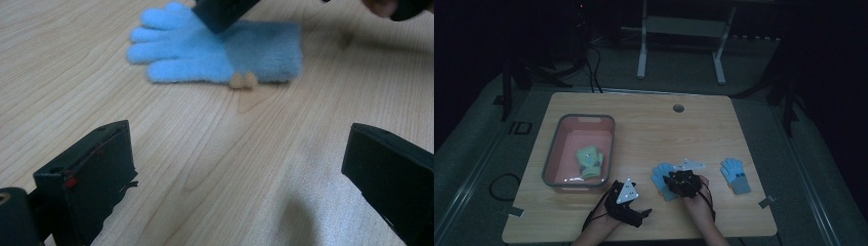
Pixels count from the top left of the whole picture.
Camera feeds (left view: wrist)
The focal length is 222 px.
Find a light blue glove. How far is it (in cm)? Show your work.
Position in the image: (215, 48)
Edges: (133, 41), (300, 44)
Size in the image = √((300 − 133)² + (44 − 41)²) = 167 px
True size ≈ 13.0 cm
Distance = focal length × true size / size in the image = 222 × 13.0 / 167 = 17.3 cm
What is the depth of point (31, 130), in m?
0.131
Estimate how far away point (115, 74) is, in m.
0.160
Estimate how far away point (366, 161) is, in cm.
8.0
